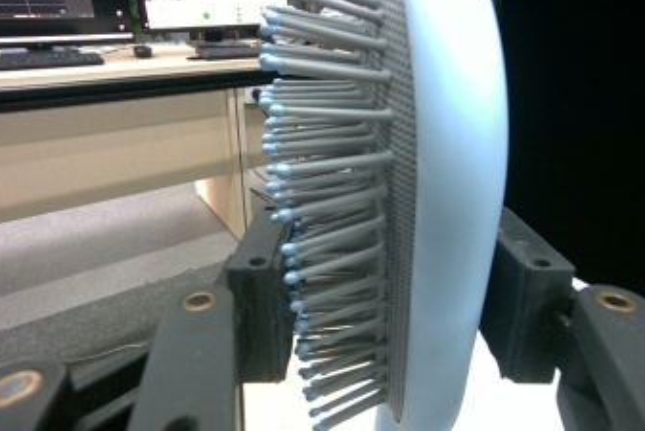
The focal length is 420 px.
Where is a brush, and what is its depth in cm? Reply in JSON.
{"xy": [383, 100], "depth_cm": 7.6}
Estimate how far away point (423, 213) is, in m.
0.069
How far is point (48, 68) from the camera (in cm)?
120.5
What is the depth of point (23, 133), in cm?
119.1
